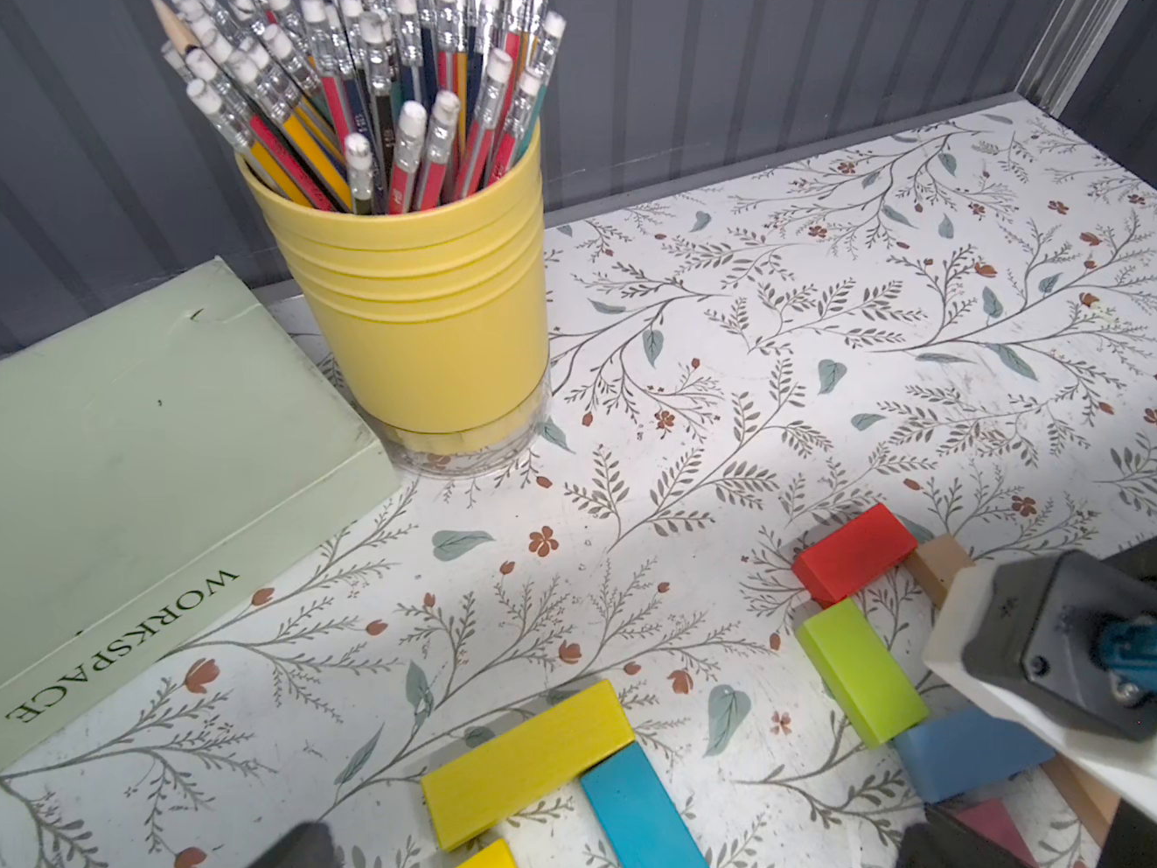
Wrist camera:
Query: Where would the pale green book land, top or bottom, once the image is given a quarter-turn counterclockwise?
Result: bottom
Query: If you cut out the lime green block @ (867, 681) and the pale green book and pasted them in a row keeping their left-to-right order, which would be leftmost, the pale green book or the lime green block @ (867, 681)?
Result: the pale green book
Query: An arrow in the image starts at the lime green block @ (867, 681) and ends at the yellow block @ (522, 765). Ignoring vertical movement, which way does it point, left or right?
Result: left
